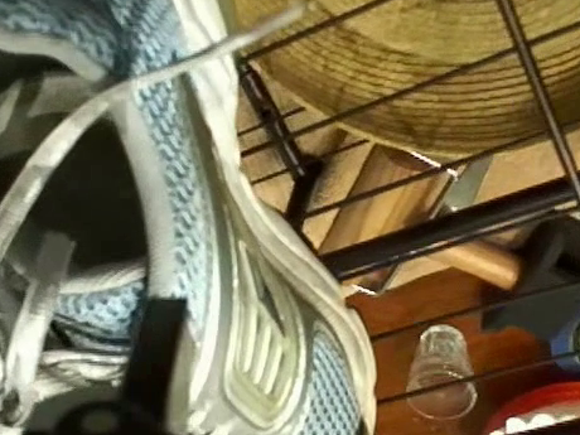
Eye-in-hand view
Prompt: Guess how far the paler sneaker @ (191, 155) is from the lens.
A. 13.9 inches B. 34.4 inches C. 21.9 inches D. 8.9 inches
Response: D.

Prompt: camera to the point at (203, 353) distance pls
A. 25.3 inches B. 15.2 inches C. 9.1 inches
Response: C.

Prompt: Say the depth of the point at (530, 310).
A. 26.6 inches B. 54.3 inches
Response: A.

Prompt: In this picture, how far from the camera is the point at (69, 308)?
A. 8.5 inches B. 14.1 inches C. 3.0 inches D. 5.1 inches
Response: A.

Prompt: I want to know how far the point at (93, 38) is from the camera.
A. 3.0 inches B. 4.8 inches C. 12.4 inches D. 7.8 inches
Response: D.

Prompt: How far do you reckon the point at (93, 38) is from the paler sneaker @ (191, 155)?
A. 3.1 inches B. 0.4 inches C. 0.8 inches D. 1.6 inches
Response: D.

